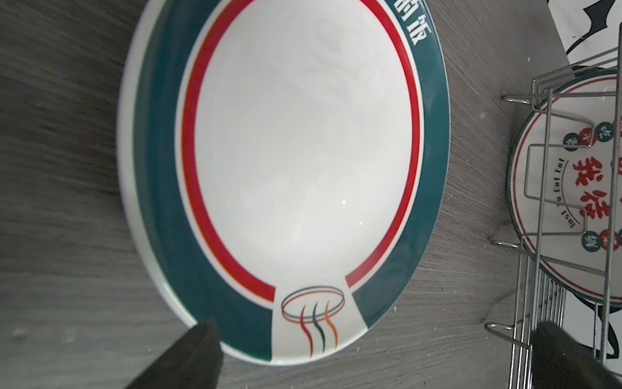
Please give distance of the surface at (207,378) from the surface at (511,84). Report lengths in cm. Close to 39.8cm.
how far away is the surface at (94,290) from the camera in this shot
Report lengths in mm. Roughly 141mm from the viewpoint.
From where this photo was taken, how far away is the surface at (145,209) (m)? Roughly 0.121m from the viewpoint.
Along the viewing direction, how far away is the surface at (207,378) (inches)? That's 4.2in.
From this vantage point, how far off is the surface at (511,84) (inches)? Roughly 14.3in from the viewpoint.
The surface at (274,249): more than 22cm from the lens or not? No.
